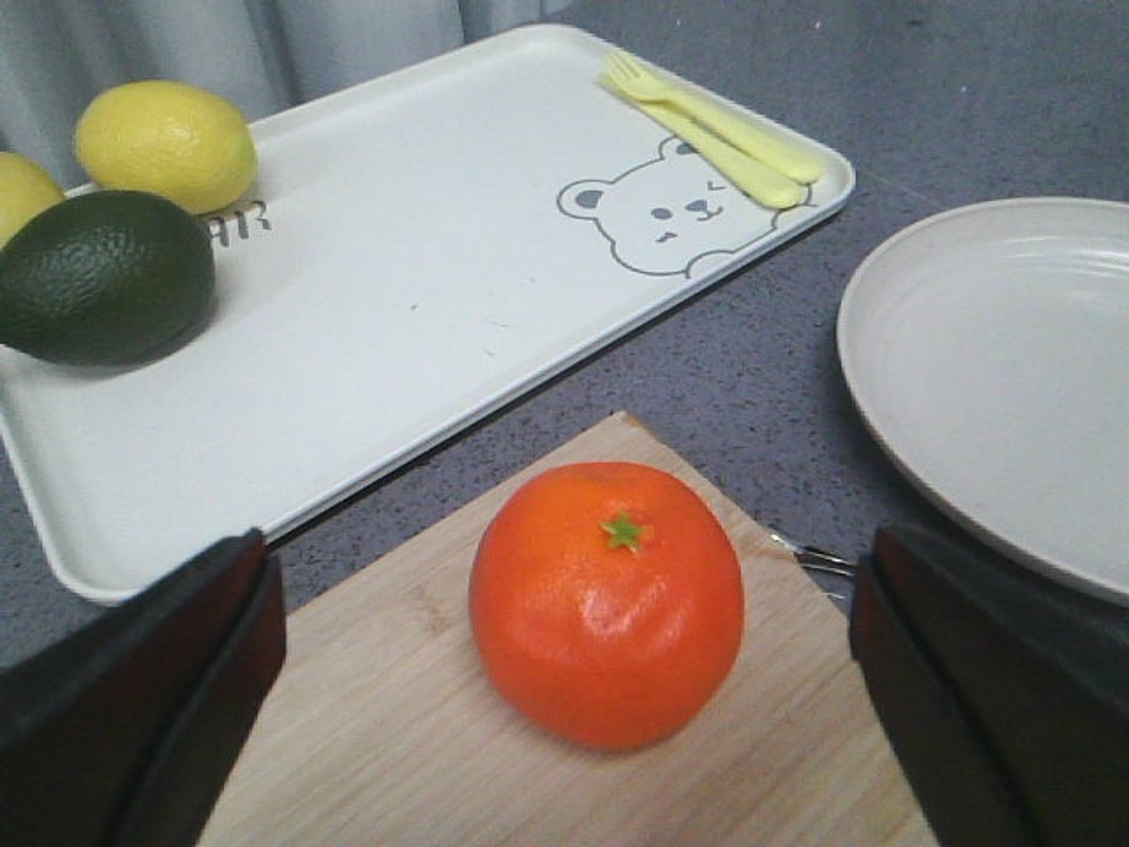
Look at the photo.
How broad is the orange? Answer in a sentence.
To fit around the orange, the fingers should spread 2.7 in.
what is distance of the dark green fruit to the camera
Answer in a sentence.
Relative to the camera, the dark green fruit sits at a depth of 12.7 in.
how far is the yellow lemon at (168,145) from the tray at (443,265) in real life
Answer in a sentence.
In the real scene, the tray and the yellow lemon are separated by 5.2 in, point to point.
